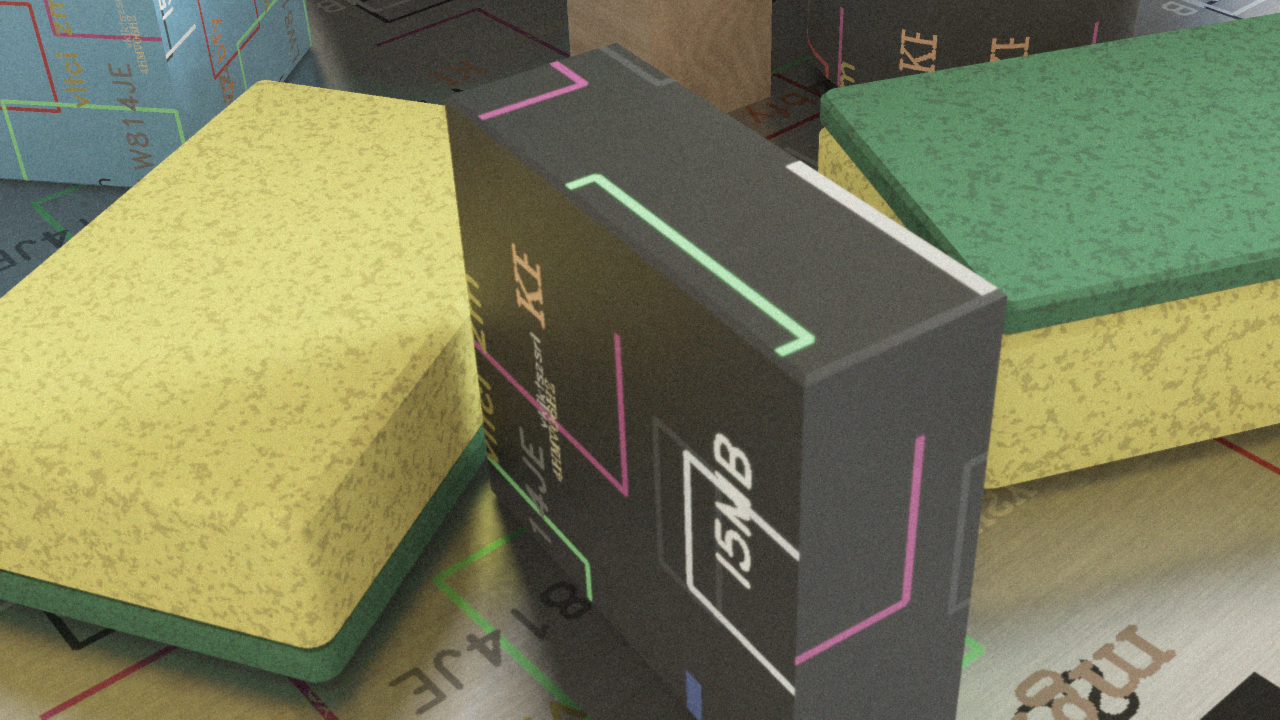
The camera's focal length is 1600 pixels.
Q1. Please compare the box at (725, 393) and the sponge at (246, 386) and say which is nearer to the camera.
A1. The box

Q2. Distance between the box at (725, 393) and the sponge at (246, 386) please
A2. Roughly 8.5 cm

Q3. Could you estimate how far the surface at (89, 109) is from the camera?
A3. Roughly 33.0 cm

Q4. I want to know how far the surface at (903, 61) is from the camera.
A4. Roughly 33.8 cm

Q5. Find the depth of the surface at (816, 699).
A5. Roughly 19.3 cm

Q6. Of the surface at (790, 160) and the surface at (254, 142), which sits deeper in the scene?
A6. The surface at (254, 142)

